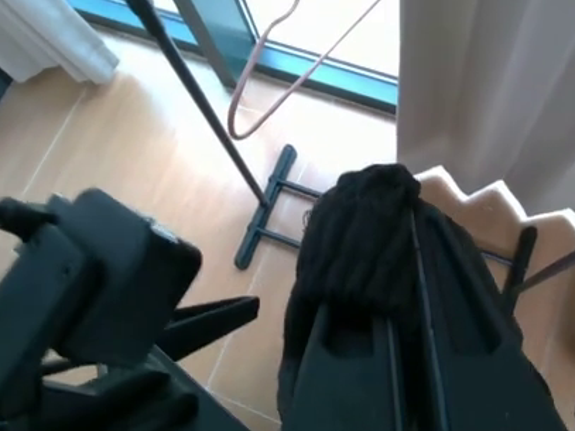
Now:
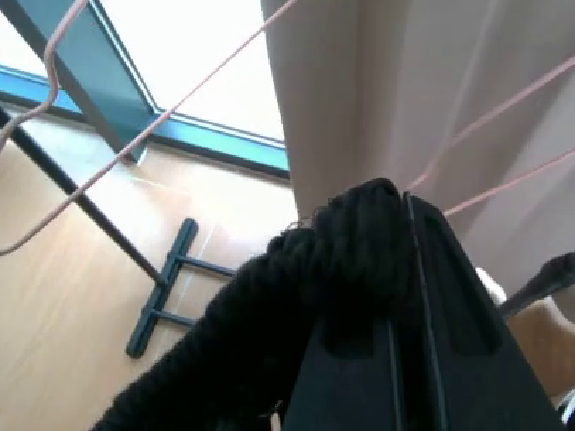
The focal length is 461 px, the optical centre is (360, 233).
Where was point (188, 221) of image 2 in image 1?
[288, 147]
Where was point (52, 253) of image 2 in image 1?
[168, 173]
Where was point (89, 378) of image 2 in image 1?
[203, 284]
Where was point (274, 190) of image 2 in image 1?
[370, 121]
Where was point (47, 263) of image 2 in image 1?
[164, 182]
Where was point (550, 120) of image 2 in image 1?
out of view
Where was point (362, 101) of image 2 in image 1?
[481, 25]
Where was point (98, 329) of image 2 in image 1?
[209, 243]
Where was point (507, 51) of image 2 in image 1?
out of view
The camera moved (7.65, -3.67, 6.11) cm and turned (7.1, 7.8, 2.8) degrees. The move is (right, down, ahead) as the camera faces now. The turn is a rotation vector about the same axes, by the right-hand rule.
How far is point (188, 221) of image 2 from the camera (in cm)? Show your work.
Same point in image 1: (288, 147)
Lens distortion: small
With the camera's turn undone = (288, 147) rotated by (-7.1, -7.8, -2.8) degrees = (221, 209)
Disparity in x = 221 − 188 = 33 px
Pixels from centre = 221 − 360 = -139 px
Depth = (focal length × move right − pixels from centre × move ahead) ÷ disparity = (461 × 7.65 − (-139) × 6.11) ÷ 33 = (3526.65 − (-849.29)) ÷ 33 = 4375.94 ÷ 33 = 132.6 cm
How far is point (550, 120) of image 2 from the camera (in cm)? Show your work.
Same point in image 1: out of view, so can't triangulate
Depth by eye ≈ 64.9 cm
